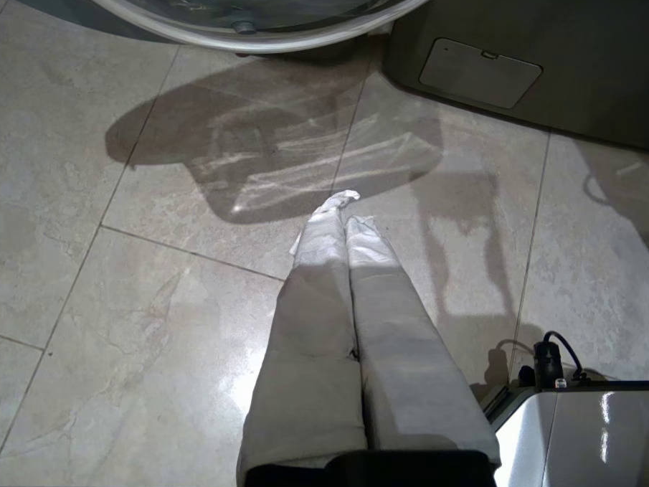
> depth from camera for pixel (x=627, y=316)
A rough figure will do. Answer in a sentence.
From the lens, pixel (x=627, y=316) is about 75 centimeters away.
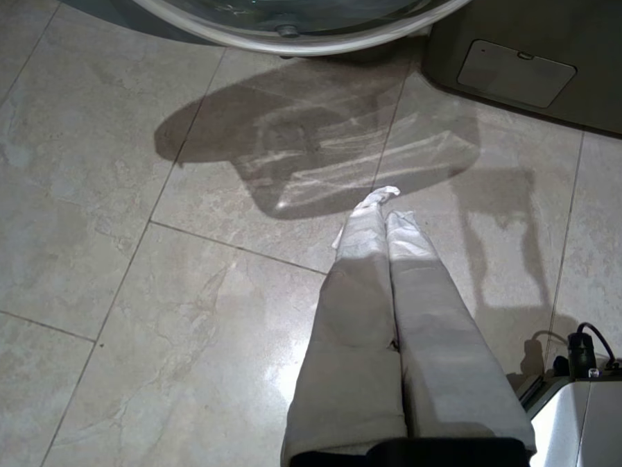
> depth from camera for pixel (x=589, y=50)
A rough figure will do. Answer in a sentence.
From the lens, pixel (x=589, y=50) is about 61 centimeters away.
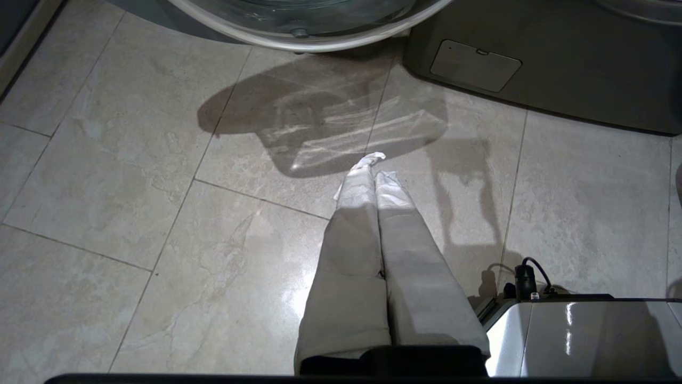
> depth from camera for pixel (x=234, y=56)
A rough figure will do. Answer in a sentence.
From the lens, pixel (x=234, y=56) is about 82 centimeters away.
